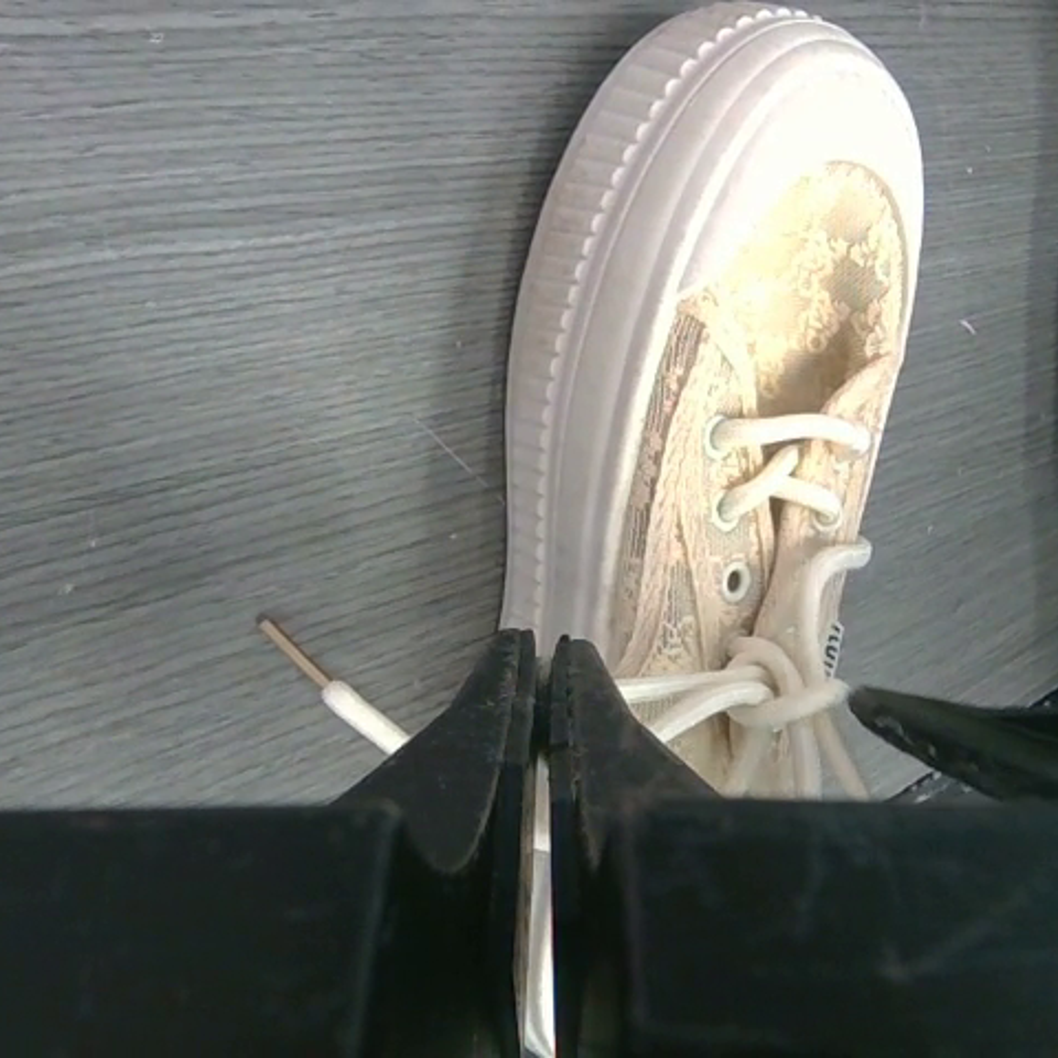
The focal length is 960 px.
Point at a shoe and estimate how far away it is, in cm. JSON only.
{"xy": [719, 285], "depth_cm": 18.6}
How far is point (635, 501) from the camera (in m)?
0.189
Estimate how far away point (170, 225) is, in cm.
16.8
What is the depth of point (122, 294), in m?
0.166
